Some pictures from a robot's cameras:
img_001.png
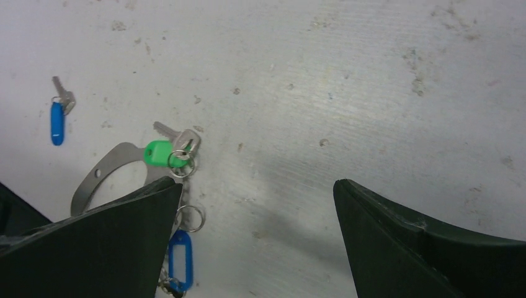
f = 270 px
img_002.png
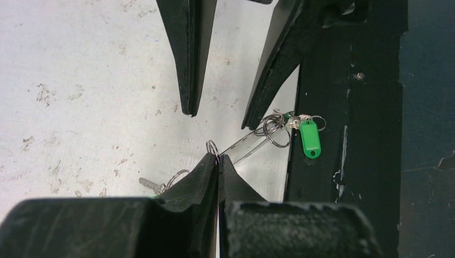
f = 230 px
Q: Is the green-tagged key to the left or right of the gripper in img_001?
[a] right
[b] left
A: [b]
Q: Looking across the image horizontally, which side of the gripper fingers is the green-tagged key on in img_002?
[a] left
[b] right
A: [b]
